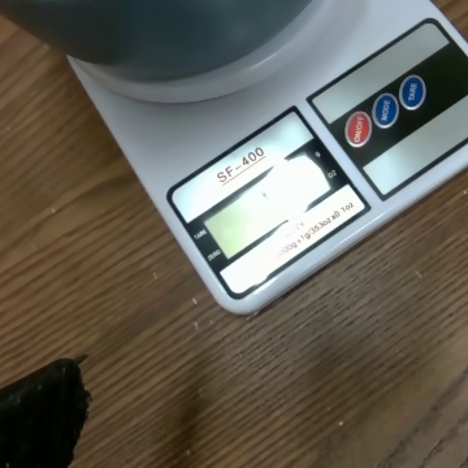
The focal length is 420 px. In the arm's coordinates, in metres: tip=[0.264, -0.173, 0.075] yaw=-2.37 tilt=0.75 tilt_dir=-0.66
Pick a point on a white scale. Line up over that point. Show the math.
White scale: pixel (284, 164)
Going straight down, the gripper lands at: (315, 373)
Error right in the picture ≈ -0.012 m
Error up in the picture ≈ 0.084 m
Picture right, in the arm's axes = (cos(yaw), sin(yaw)) = (cos(-2.37), sin(-2.37)) = (-0.717, -0.697)
Picture up, in the arm's axes = (-sin(yaw), cos(yaw)) = (0.697, -0.717)
Move = error right * picture right + error up * picture up = -0.012 * (-0.717, -0.697) + 0.084 * (0.697, -0.717) = (0.067, -0.052) m
New position = tip + move = (0.264, -0.173) + (0.067, -0.052) = (0.331, -0.225) m
Distance to move = sqrt(0.067^2 + (-0.052)^2) = 0.085 m
Lined up to begin with (within 0.02 m)? 0.085 >= 0.02, so no
